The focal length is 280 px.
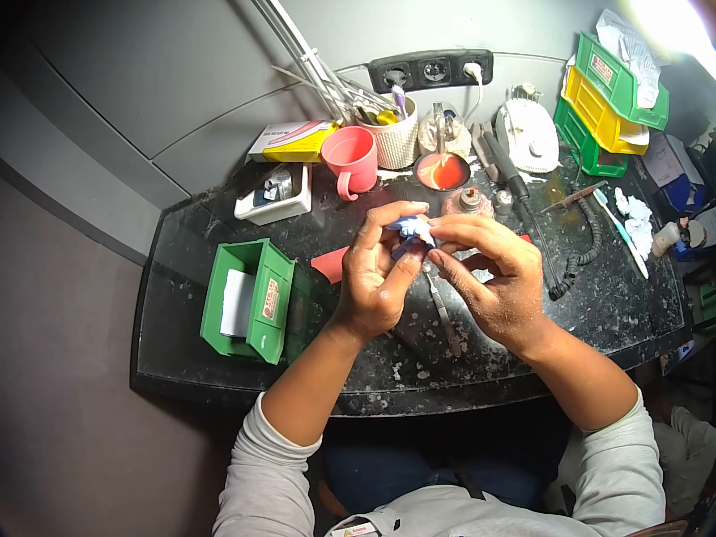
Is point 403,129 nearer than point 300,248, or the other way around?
point 403,129

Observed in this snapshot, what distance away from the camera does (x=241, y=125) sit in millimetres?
461

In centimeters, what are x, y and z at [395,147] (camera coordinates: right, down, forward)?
(6.0, -19.6, 41.1)

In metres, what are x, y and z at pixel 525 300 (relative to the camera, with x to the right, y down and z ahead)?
(0.136, 0.024, 0.194)

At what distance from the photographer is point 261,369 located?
0.387m

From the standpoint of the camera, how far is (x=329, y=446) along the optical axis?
523 millimetres

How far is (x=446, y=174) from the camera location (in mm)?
326

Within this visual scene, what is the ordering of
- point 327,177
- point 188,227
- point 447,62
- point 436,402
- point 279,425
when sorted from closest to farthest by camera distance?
point 279,425 → point 436,402 → point 447,62 → point 327,177 → point 188,227

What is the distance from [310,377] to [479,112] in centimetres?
55.4

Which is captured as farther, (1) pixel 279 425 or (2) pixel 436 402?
(2) pixel 436 402

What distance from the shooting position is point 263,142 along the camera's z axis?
1.442 feet

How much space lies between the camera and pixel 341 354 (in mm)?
280

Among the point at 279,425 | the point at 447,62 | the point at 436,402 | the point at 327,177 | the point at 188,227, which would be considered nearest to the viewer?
the point at 279,425

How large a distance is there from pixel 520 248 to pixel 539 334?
0.283 ft

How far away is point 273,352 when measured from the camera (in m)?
0.376

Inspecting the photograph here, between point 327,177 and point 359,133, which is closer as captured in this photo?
point 359,133

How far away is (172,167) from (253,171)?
0.924ft

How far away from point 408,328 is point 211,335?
28.7cm

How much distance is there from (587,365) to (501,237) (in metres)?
0.180

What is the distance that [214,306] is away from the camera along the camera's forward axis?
0.371 meters

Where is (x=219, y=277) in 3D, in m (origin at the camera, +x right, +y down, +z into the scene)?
(-0.210, 0.012, 0.381)

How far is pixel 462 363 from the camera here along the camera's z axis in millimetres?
327

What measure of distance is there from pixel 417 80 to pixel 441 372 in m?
0.469
